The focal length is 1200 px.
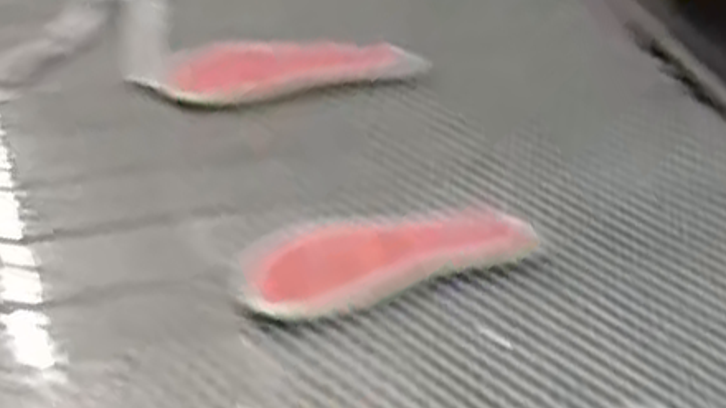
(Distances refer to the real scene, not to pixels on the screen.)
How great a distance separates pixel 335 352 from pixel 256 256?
115mm

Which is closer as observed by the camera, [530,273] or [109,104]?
[530,273]

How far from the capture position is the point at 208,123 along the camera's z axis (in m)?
1.01

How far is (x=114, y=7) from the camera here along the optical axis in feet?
3.76

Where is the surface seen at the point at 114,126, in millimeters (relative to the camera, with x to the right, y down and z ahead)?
(-215, -67, 1032)

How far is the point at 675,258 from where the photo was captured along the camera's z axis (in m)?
0.94

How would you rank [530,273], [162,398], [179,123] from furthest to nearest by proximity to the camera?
[179,123]
[530,273]
[162,398]

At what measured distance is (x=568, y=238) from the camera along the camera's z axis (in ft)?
3.04

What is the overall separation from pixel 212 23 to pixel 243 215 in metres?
0.35

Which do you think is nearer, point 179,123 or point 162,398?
point 162,398

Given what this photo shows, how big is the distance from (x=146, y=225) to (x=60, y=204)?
2.91 inches

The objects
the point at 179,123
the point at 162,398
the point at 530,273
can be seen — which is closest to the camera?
the point at 162,398

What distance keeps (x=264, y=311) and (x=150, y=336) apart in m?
0.09

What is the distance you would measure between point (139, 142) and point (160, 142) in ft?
0.06

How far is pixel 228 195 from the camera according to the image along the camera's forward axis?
943 mm

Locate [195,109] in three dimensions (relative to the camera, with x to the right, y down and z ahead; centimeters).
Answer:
(-14.3, -8.1, 102.5)

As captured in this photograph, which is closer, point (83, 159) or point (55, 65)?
point (83, 159)

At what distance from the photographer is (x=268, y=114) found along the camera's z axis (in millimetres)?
1009

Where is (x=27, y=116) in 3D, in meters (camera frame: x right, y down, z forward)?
(-0.297, -0.078, 1.050)

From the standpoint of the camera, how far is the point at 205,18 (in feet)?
3.96

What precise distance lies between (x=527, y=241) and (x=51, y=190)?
378 mm

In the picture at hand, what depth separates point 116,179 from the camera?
0.97 meters

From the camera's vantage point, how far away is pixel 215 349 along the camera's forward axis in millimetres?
822
